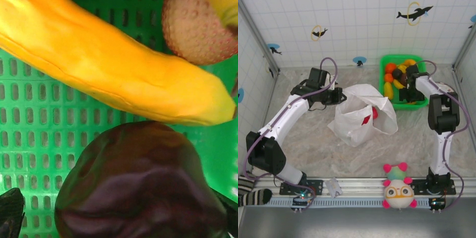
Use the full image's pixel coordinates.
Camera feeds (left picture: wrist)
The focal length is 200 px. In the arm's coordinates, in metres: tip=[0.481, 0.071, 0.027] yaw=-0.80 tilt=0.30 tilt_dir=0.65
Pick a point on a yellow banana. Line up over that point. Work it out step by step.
Yellow banana: pixel (94, 67)
Spot straight below the gripper: (110, 198)
Error right in the picture ≈ -0.007 m
Error up in the picture ≈ 0.060 m
Picture right, in the arm's axes = (cos(yaw), sin(yaw)) = (cos(-0.80), sin(-0.80)) = (0.697, -0.717)
Picture up, in the arm's axes = (-sin(yaw), cos(yaw)) = (0.717, 0.697)
Move = error right * picture right + error up * picture up = -0.007 * (0.697, -0.717) + 0.060 * (0.717, 0.697) = (0.038, 0.047) m
Target = tip + move = (0.481, 0.071) + (0.038, 0.047) = (0.519, 0.118) m
Distance to move = sqrt(0.038^2 + 0.047^2) = 0.060 m
Lined up before the move (within 0.02 m)? 0.060 >= 0.02, so no
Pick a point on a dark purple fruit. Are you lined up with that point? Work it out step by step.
Dark purple fruit: pixel (141, 186)
Spot straight below the gripper: (110, 198)
Error right in the picture ≈ 0.010 m
Error up in the picture ≈ 0.017 m
Picture right, in the arm's axes = (cos(yaw), sin(yaw)) = (cos(-0.80), sin(-0.80)) = (0.697, -0.717)
Picture up, in the arm's axes = (-sin(yaw), cos(yaw)) = (0.717, 0.697)
Move = error right * picture right + error up * picture up = 0.010 * (0.697, -0.717) + 0.017 * (0.717, 0.697) = (0.019, 0.005) m
Target = tip + move = (0.481, 0.071) + (0.019, 0.005) = (0.500, 0.076) m
Distance to move = sqrt(0.019^2 + 0.005^2) = 0.01965 m
Lined up (within 0.02 m)? 0.01965 < 0.02, so yes
